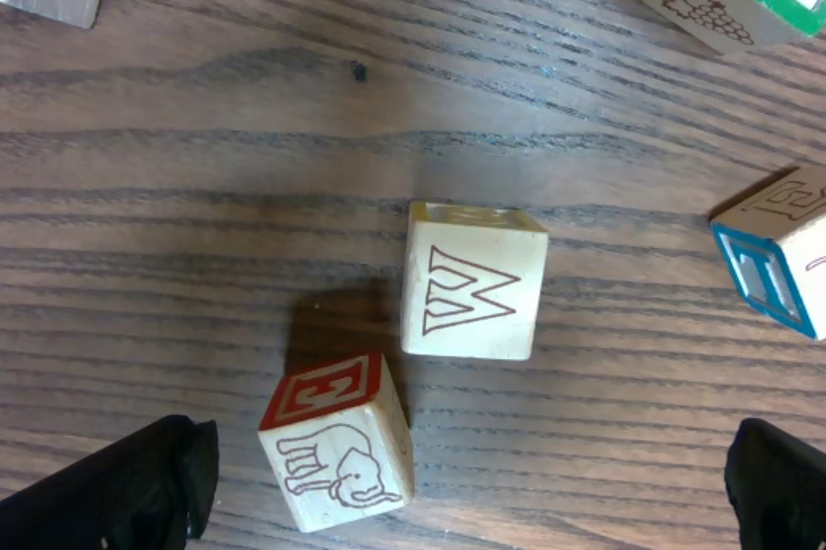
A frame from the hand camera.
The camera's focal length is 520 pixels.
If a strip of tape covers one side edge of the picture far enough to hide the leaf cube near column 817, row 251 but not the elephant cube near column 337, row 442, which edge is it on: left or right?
right
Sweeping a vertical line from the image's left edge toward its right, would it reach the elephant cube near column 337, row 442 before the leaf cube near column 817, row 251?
yes
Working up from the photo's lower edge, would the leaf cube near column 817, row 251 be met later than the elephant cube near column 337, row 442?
yes
